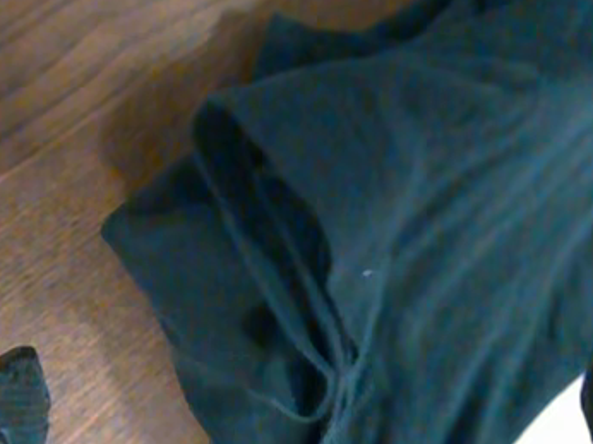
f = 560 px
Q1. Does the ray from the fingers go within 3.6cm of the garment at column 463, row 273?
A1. no

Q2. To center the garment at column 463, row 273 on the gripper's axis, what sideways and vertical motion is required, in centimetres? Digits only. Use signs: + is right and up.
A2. (4.5, -2.8)

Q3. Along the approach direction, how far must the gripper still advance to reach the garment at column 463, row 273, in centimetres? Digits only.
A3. 6.8

